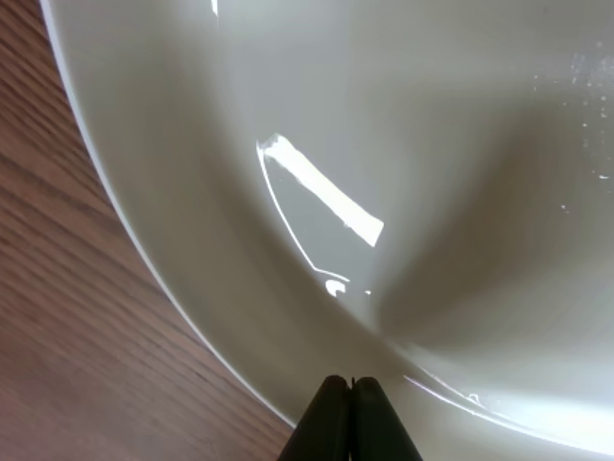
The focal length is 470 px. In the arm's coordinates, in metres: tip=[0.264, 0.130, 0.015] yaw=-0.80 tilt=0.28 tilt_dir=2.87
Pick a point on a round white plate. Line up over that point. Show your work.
Round white plate: pixel (456, 173)
Going straight down, the gripper lands at: (365, 336)
Offset right in the picture ≈ 0.015 m
Offset up in the picture ≈ 0.041 m
Picture right, in the arm's axes = (cos(yaw), sin(yaw)) = (cos(-0.80), sin(-0.80)) = (0.697, -0.717)
Picture up, in the arm's axes = (-sin(yaw), cos(yaw)) = (0.717, 0.697)
Move = offset right × picture right + offset up × picture up = 0.015 × (0.697, -0.717) + 0.041 × (0.717, 0.697) = (0.040, 0.018) m
Target = tip + move = (0.264, 0.130) + (0.040, 0.018) = (0.304, 0.148) m
Distance to move = √(0.040² + 0.018²) = 0.044 m
Already lined up (within 0.02 m)? 0.044 ≥ 0.02, so no
